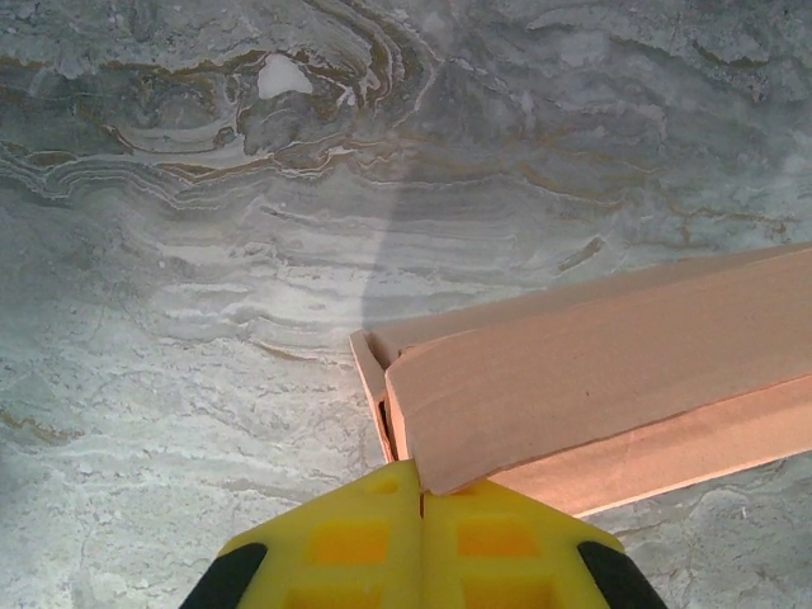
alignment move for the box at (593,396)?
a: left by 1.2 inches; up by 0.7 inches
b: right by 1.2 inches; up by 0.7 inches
b
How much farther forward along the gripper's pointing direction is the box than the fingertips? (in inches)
0.2 inches
